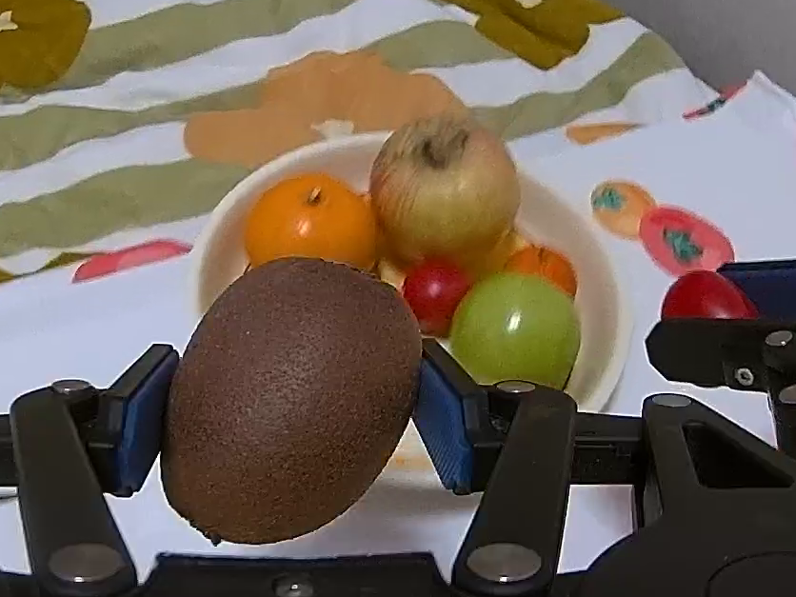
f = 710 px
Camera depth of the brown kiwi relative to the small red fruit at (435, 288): closer.
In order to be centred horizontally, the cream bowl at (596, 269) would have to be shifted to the left.
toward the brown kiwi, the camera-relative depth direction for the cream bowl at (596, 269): closer
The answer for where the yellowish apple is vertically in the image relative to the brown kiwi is up.
